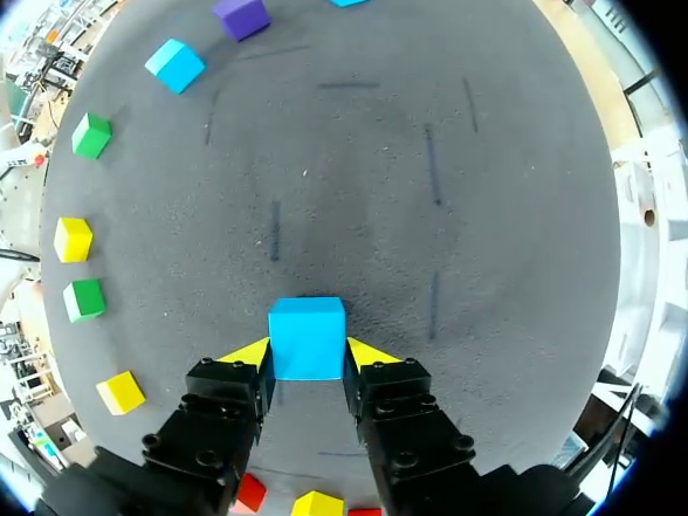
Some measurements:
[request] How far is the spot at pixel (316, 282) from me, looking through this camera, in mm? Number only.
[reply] 122
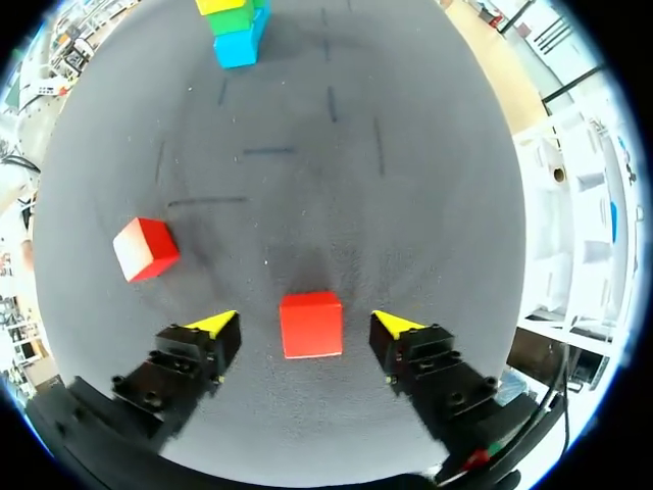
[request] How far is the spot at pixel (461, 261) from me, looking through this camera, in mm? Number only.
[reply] 136
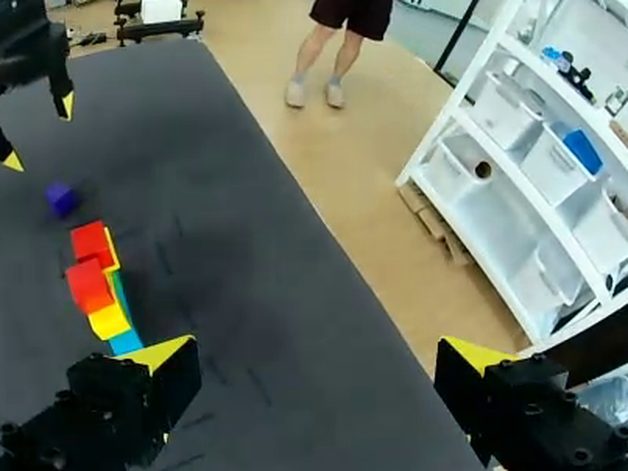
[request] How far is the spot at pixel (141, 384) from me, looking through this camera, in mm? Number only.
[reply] 70
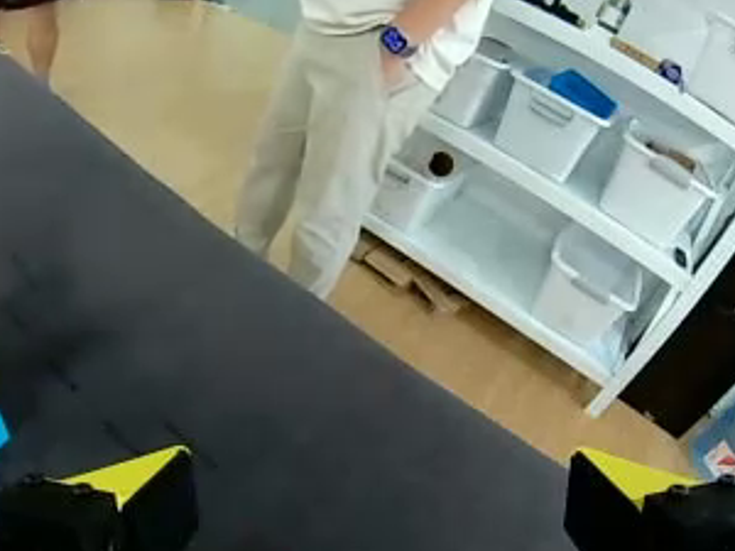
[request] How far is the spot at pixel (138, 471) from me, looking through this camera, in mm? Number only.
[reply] 89
